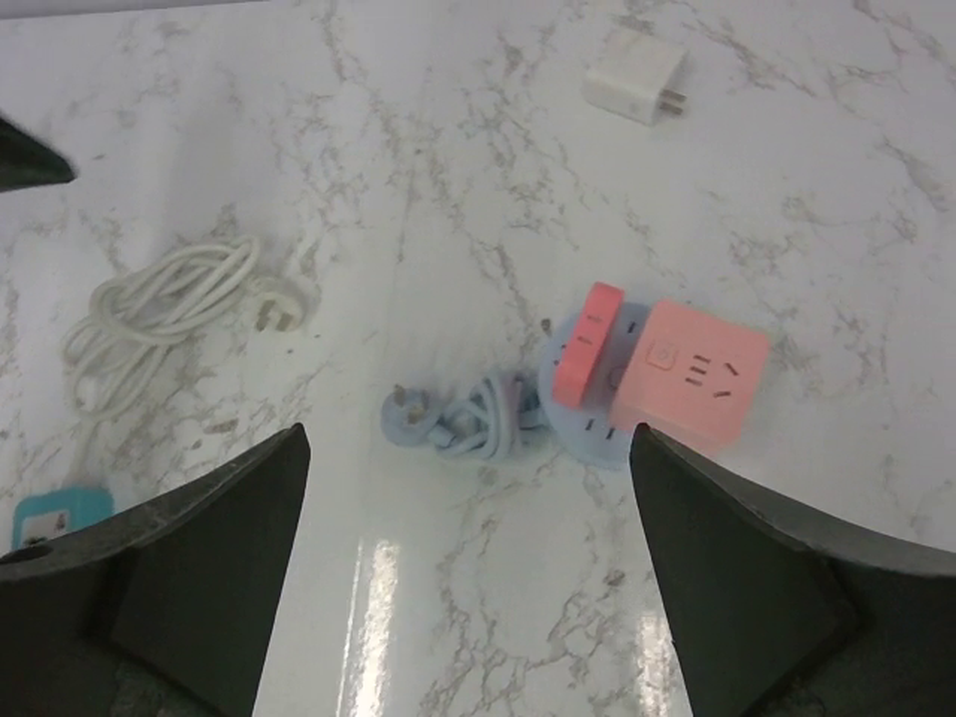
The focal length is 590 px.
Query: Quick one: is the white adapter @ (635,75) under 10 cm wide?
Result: Yes
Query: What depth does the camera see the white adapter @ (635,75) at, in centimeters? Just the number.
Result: 42.4
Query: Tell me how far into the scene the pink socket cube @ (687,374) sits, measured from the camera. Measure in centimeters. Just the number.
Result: 28.4
